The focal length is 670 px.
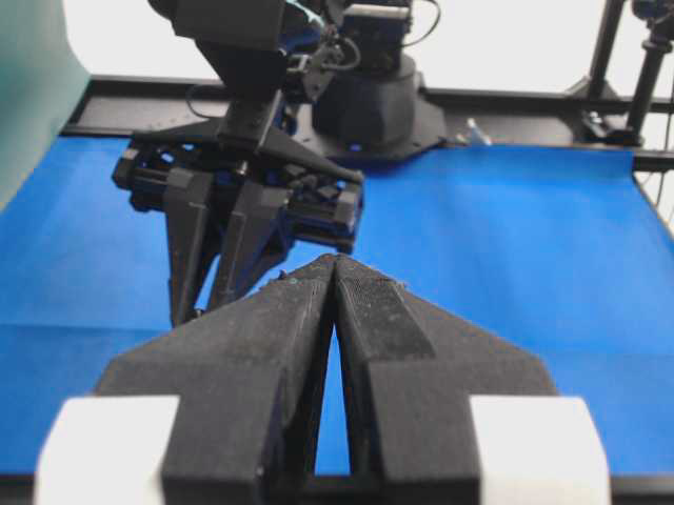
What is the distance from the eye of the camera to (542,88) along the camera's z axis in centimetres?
91.7

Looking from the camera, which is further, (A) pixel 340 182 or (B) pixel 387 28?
(B) pixel 387 28

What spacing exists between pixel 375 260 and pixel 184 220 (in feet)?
0.918

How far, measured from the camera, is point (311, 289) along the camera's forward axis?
9.7 centimetres

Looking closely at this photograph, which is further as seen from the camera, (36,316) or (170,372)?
(36,316)

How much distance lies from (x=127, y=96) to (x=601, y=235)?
56.9 centimetres

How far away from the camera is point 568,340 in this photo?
50.6 cm

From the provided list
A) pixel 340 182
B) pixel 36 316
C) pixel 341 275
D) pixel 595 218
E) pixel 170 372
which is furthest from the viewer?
pixel 595 218

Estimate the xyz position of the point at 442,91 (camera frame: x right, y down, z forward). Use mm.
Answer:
(148, -196, 835)

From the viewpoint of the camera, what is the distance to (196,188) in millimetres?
320

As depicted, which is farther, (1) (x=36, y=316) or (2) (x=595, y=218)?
(2) (x=595, y=218)

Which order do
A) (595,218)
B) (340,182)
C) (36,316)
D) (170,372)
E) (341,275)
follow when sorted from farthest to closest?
1. (595,218)
2. (36,316)
3. (340,182)
4. (341,275)
5. (170,372)

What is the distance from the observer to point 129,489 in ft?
0.162

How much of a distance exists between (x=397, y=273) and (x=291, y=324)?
48.4 cm

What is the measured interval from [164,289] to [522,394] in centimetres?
49.5

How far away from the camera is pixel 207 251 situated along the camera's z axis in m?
0.327

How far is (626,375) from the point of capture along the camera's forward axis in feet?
1.573

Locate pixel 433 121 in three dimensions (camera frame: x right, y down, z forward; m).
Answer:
(0.124, -0.144, 0.762)

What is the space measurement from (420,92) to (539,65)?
250mm

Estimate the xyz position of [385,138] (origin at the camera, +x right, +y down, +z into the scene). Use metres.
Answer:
(0.065, -0.116, 0.708)

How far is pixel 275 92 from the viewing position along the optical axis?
34.1 centimetres

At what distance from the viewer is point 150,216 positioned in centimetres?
61.4
